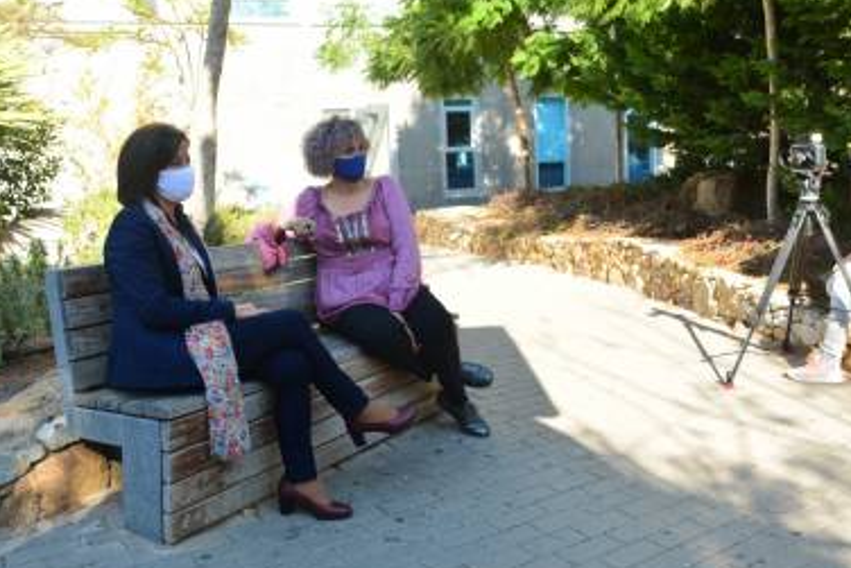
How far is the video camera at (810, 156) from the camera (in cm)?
540.2
